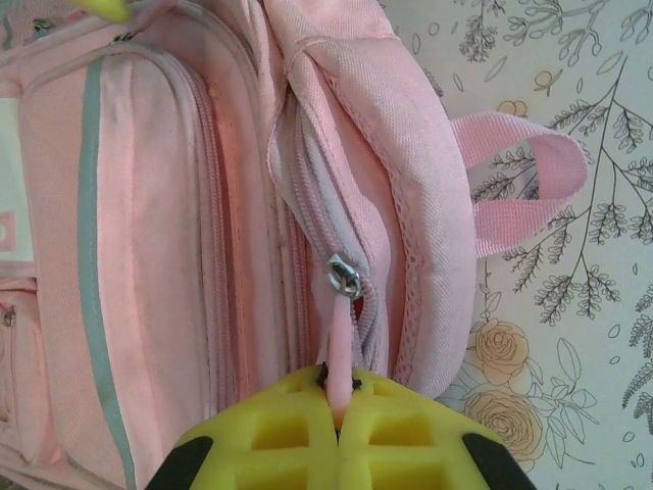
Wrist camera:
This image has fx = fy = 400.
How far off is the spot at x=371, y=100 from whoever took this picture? 11.6 centimetres
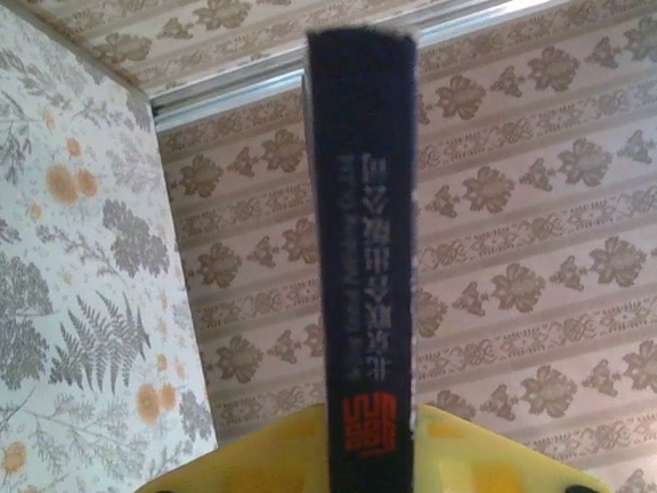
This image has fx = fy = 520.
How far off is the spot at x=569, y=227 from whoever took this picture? 68.2 centimetres
